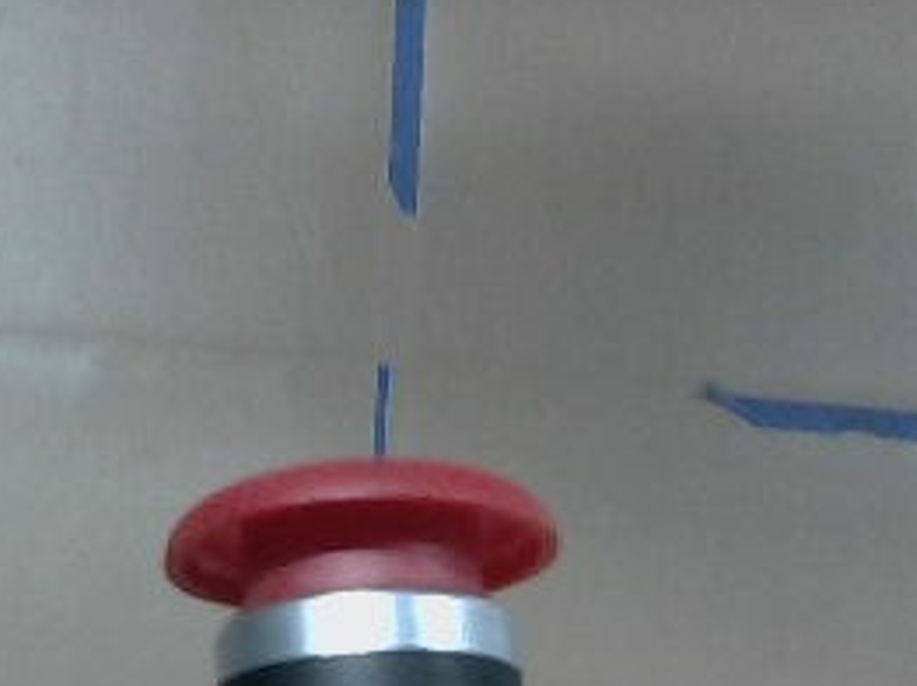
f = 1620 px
How long is the red cap at x=418, y=526, as best you can tell? No need to be exact. Spell it out.
Four centimetres

what depth is the red cap at x=418, y=526 at
No need to be exact. Spell it out.
Seventeen centimetres

